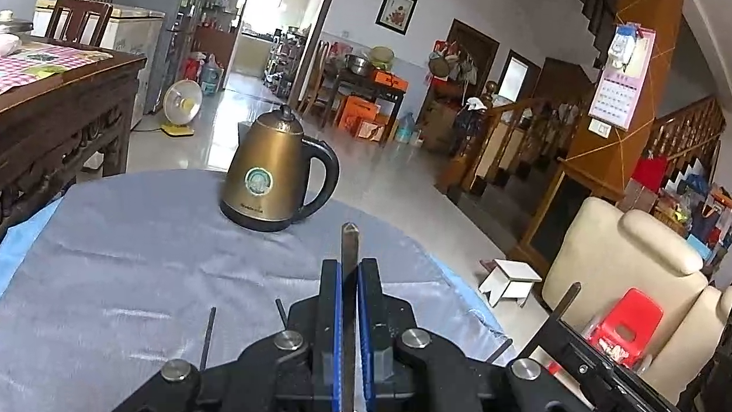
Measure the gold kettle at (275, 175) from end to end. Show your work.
True size ≈ 21.5 cm
Endpoints: (232, 220), (312, 138)
Apparent size = √((312 − 232)² + (220 − 138)²) = 115 px
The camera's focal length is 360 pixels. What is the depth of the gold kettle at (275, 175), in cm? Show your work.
Depth = focal length × true size ÷ apparent size = 360 × 21.5 ÷ 115 = 67.3 cm
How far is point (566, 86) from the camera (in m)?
4.719
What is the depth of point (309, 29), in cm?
441.0
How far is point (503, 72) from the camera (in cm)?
516.6
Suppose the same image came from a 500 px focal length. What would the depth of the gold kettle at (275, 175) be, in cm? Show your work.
Depth = focal length × true size ÷ apparent size = 500 × 21.5 ÷ 115 = 93.5 cm
